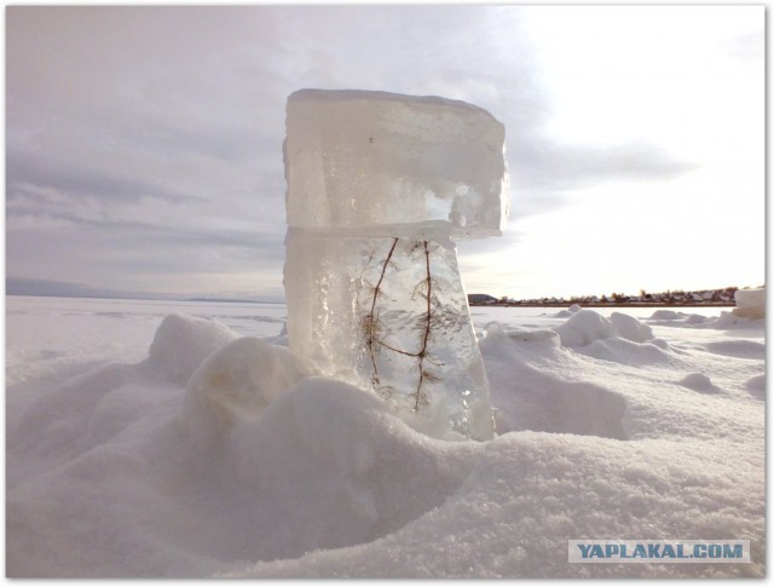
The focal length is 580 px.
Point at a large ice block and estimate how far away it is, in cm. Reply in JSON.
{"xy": [391, 247], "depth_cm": 121.1}
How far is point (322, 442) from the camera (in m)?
0.911
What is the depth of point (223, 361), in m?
1.103
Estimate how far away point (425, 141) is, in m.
1.174
